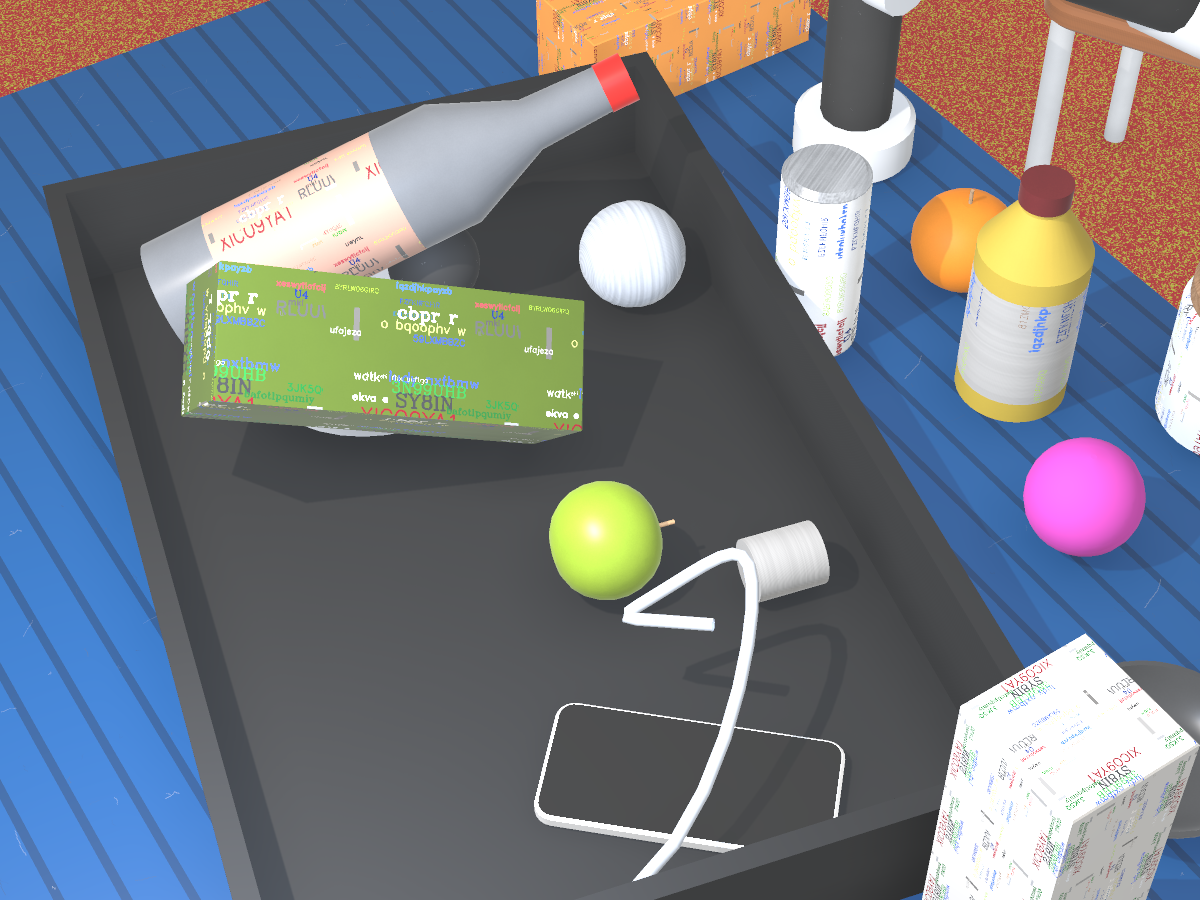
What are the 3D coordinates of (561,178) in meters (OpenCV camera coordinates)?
(-0.026, -0.183, 1.411)

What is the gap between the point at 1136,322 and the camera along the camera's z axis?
51.78 inches

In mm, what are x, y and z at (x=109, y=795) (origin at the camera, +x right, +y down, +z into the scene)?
(-254, 179, 1083)

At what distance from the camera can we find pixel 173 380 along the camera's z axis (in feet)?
4.212

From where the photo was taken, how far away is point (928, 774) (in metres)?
1.084

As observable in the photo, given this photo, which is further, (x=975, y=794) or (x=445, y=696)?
(x=445, y=696)

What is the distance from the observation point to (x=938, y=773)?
108.4 cm

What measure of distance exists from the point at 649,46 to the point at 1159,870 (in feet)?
2.178

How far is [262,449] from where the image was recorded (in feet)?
4.081

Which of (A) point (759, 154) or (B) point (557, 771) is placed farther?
(A) point (759, 154)

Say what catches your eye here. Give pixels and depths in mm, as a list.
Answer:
- ball (1084, 497): 1139 mm
- can (825, 236): 1215 mm

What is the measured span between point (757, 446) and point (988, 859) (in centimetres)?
38.4

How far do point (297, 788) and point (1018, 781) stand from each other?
39.8cm

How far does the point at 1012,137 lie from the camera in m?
2.849

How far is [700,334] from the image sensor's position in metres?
1.307

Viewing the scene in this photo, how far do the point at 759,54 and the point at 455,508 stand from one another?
47.0 centimetres

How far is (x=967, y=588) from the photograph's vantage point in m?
1.075

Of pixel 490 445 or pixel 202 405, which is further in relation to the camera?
pixel 490 445
